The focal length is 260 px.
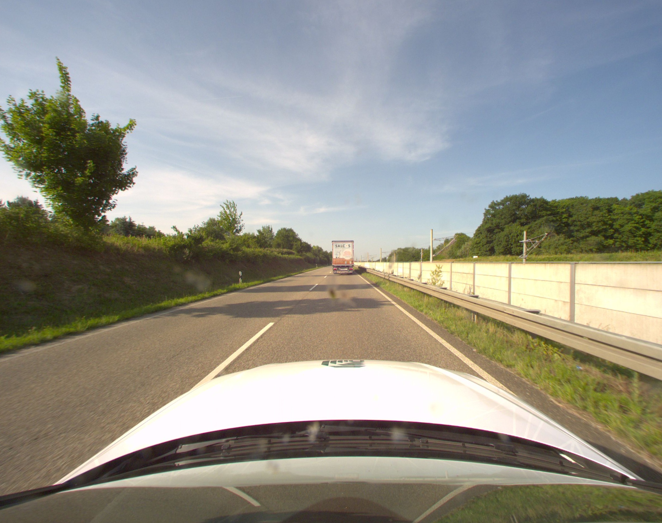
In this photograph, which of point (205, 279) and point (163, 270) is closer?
point (163, 270)

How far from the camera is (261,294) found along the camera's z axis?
12.9 meters

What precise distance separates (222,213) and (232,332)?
78.3ft

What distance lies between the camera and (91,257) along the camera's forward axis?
1197cm

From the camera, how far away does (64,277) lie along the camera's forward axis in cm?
978

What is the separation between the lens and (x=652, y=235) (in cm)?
7520

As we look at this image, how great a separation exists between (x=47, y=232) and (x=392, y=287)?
614 inches

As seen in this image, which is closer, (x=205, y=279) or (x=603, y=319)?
(x=603, y=319)

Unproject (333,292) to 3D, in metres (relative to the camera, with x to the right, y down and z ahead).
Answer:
(0.14, 1.56, 13.38)

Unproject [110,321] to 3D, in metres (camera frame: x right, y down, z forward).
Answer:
(-5.56, 1.50, 6.81)

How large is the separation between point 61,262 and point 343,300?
1097 centimetres

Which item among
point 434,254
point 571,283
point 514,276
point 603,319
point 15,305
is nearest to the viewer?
point 15,305

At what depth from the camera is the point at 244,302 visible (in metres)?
10.1

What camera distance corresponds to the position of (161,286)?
13344 millimetres

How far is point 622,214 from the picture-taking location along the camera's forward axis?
74837 millimetres

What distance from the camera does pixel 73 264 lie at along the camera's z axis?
35.3ft

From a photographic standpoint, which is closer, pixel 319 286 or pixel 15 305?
pixel 15 305

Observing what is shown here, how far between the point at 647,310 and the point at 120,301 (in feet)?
67.2

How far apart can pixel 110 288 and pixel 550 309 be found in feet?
71.3

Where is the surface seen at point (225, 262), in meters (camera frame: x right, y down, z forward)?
(-9.80, 0.04, 24.74)

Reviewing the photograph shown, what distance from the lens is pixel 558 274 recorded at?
1401 cm

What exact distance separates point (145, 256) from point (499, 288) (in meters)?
23.8

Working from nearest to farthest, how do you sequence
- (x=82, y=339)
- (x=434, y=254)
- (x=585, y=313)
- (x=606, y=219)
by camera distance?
(x=82, y=339) < (x=585, y=313) < (x=434, y=254) < (x=606, y=219)
